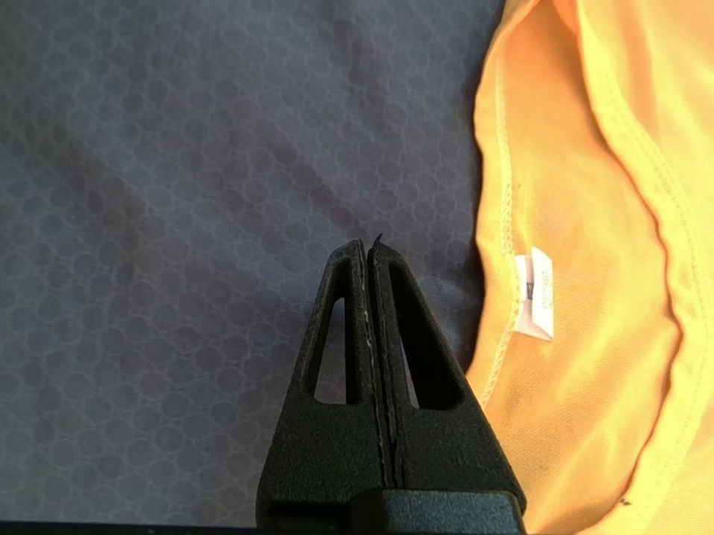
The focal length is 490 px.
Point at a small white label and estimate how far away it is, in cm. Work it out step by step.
Location: (535, 266)
Edges: (534, 247), (534, 336)
Span in pixels = 336 - 247 = 89 px
Real span ≈ 2.7 cm
Depth = focal length × real span / span in pixels = 490 × 2.7 / 89 = 14.9 cm
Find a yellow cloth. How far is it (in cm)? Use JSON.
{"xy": [637, 110], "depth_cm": 15.7}
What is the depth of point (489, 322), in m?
0.142
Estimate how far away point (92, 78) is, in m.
0.141
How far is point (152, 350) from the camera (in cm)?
13.2
